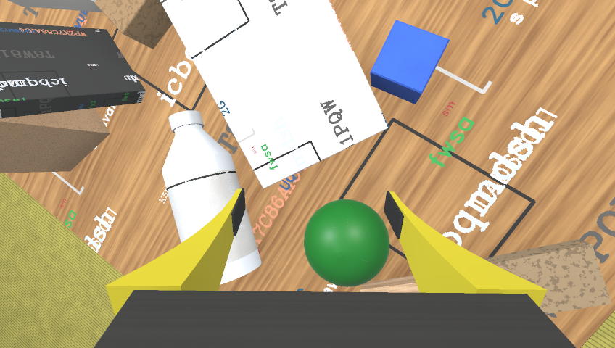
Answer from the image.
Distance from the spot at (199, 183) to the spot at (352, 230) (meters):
0.137
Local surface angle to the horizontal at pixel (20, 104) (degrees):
89
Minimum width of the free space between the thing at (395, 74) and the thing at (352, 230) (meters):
0.098
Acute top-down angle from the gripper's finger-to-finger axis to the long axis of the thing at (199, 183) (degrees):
72
